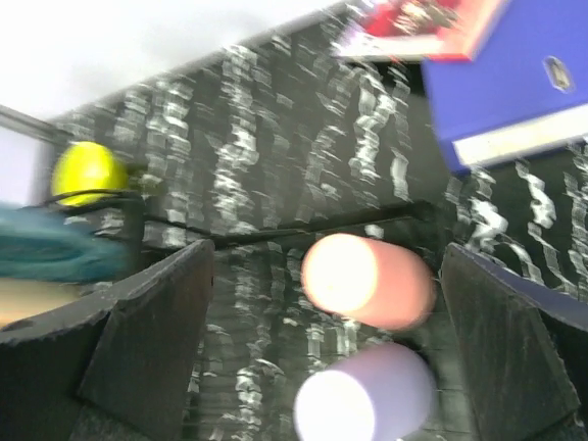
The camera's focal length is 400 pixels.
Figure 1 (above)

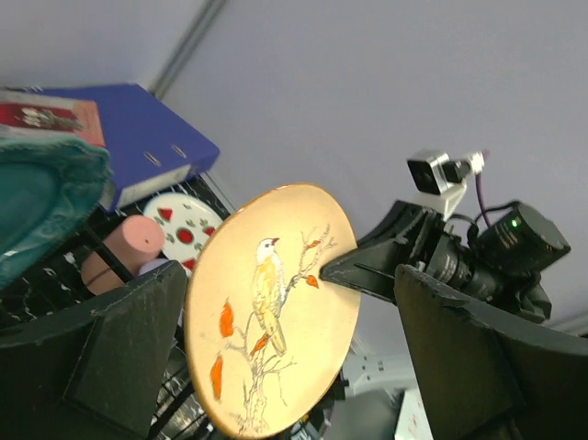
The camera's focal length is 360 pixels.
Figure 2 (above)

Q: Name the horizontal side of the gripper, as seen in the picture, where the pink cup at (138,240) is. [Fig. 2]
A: left
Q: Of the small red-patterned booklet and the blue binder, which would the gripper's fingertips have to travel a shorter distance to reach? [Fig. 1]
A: blue binder
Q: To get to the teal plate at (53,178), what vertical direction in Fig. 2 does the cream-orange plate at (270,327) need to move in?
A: up
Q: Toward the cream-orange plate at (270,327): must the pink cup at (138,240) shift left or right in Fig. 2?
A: right
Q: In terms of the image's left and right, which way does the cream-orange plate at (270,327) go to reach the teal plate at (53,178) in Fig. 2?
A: left
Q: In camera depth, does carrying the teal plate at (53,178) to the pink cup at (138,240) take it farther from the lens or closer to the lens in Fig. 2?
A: farther
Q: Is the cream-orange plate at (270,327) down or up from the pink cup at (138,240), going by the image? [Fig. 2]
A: down
